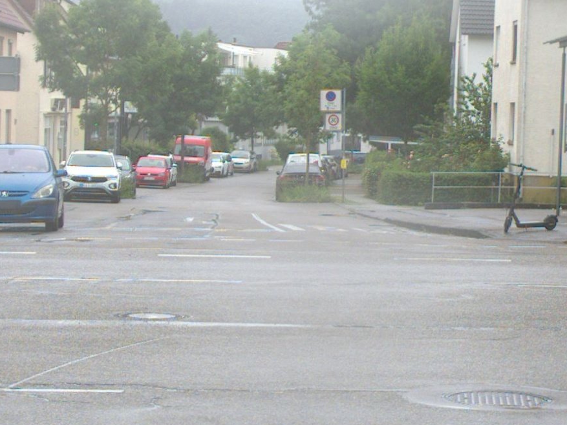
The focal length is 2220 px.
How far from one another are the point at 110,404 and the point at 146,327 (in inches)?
188

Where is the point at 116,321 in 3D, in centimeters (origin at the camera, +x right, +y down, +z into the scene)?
(-156, 102, 2067)

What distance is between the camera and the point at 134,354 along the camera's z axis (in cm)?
1804

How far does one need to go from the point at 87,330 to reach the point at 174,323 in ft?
3.23

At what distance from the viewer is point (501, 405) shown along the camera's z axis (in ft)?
51.9

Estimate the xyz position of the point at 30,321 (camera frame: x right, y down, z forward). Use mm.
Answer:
(-2316, 998, 20244)

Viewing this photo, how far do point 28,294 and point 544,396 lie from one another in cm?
814

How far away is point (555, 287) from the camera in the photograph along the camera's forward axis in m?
24.3

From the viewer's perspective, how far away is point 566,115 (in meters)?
74.5

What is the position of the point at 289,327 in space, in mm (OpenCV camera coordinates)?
(53, 1056, 20355)

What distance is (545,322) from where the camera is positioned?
830 inches

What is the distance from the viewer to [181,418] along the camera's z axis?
14848 millimetres

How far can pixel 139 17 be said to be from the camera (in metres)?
77.5

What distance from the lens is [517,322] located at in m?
21.0

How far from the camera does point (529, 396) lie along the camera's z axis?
52.7 feet
